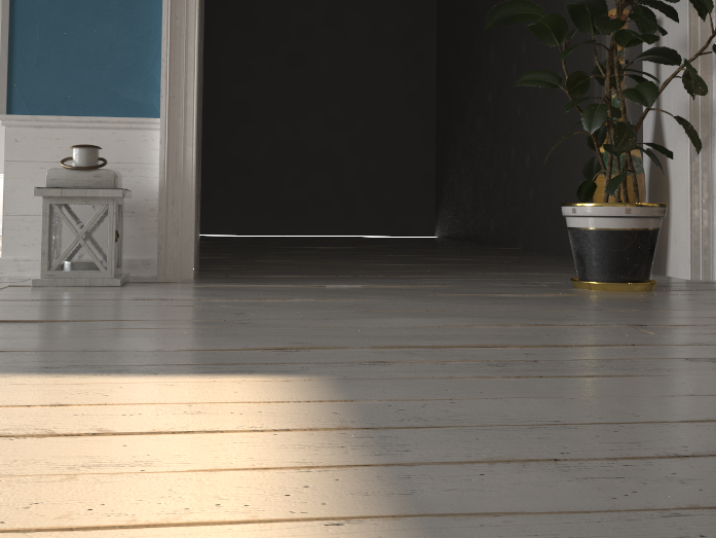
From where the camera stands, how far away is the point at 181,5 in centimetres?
332

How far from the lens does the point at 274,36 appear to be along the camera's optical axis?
9.30m

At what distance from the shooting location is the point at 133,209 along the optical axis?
337 cm

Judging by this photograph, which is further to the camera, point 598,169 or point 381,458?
point 598,169

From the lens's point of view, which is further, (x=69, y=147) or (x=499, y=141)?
(x=499, y=141)

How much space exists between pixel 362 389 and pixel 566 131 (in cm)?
464

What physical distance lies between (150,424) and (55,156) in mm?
2444

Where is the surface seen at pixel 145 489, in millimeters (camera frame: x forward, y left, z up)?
(867, 196, -201)

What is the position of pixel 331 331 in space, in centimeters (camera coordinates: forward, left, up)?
(198, 6, -13)

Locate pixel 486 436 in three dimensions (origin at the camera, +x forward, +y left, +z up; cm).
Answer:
(107, -15, -19)

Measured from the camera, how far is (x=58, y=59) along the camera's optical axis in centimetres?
331

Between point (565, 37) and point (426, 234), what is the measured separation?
6.53 metres

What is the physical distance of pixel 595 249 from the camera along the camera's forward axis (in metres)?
3.07

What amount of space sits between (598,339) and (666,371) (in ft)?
1.16

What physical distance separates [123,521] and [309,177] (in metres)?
8.74

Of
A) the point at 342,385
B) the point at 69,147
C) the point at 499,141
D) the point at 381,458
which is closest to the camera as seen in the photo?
the point at 381,458

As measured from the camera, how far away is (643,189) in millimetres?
3729

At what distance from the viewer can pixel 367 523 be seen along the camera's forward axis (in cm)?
78

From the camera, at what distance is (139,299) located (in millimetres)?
2612

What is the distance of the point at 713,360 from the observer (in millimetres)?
1635

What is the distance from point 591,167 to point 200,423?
254 centimetres

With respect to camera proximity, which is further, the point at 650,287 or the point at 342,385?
the point at 650,287

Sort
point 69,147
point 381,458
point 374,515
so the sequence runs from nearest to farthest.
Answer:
point 374,515
point 381,458
point 69,147
